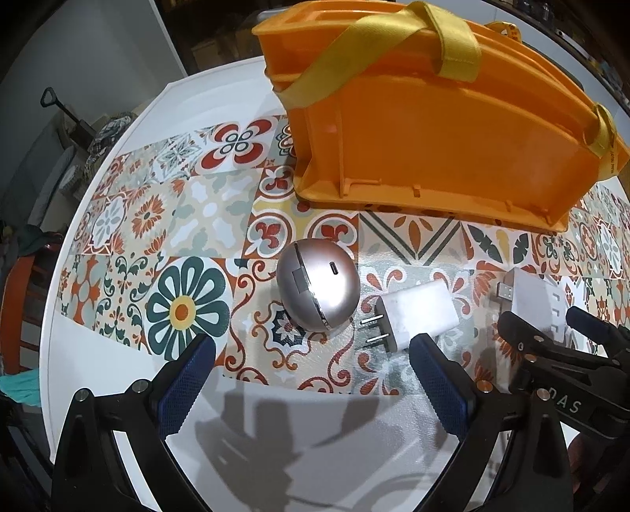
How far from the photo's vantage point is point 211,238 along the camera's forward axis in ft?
0.67

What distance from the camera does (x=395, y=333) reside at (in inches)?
5.26

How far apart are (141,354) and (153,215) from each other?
0.497ft

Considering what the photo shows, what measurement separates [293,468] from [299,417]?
0.04 m

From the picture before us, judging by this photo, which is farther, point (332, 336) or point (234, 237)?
point (234, 237)

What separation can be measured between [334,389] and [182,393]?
103 mm

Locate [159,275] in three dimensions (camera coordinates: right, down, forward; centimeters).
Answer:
(-14.4, 0.7, 19.6)

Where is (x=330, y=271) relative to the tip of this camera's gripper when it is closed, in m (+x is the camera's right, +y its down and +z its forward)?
(0.011, -0.032, 0.017)

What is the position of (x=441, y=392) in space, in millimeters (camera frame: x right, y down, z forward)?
(50, 49, 75)

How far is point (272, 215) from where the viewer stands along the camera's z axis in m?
0.20

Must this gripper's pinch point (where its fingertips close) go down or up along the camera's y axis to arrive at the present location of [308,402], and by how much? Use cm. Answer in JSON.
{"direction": "down", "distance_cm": 5.6}

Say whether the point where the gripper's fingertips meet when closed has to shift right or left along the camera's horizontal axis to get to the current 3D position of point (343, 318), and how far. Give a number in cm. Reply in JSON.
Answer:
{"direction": "right", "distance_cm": 2.0}

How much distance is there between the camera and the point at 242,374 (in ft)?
0.52

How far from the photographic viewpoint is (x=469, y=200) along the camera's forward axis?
0.17 metres

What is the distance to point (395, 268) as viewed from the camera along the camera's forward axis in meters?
0.17

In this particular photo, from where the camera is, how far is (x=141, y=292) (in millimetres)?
193

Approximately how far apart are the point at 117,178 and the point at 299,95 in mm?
359

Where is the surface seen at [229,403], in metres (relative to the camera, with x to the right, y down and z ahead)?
(-0.061, 0.099, 0.150)

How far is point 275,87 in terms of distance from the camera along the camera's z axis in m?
0.10

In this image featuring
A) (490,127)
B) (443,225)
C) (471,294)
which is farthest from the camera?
(443,225)

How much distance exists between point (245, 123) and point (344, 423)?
13.26 inches

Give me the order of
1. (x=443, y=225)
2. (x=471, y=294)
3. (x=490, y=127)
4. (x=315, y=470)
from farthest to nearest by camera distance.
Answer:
1. (x=443, y=225)
2. (x=471, y=294)
3. (x=315, y=470)
4. (x=490, y=127)

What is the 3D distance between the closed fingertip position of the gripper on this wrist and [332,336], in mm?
36

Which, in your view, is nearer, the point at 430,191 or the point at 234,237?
the point at 430,191

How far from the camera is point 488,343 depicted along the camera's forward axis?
0.466ft

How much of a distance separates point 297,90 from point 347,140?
2.00 inches
